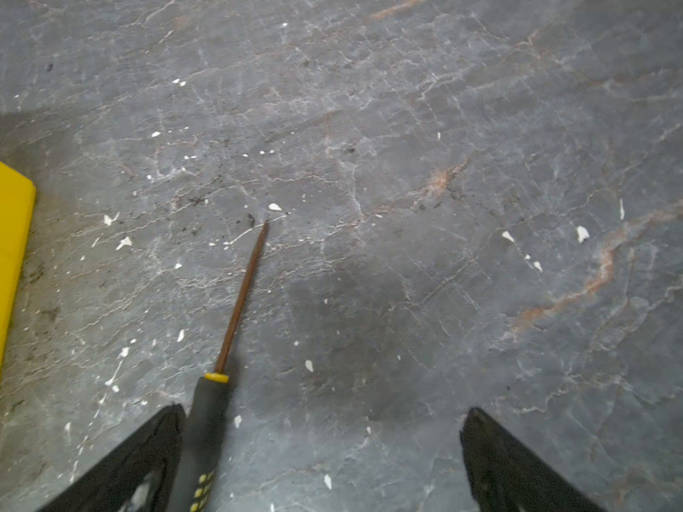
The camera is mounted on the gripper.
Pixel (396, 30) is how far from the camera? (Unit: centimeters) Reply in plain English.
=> Pixel (396, 30) sits about 26.0 centimetres away.
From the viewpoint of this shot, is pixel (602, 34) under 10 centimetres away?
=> nope
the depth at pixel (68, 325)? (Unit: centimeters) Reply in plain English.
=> About 18.2 centimetres from the camera.
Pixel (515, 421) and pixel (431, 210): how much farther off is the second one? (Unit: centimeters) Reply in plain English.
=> 3.9 centimetres, approximately.
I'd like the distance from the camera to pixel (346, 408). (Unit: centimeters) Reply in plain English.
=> Estimated at 16.8 centimetres.
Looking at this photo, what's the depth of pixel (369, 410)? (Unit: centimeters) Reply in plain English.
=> 16.7 centimetres from the camera.
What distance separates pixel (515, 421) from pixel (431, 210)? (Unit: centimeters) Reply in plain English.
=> Roughly 12.7 centimetres.
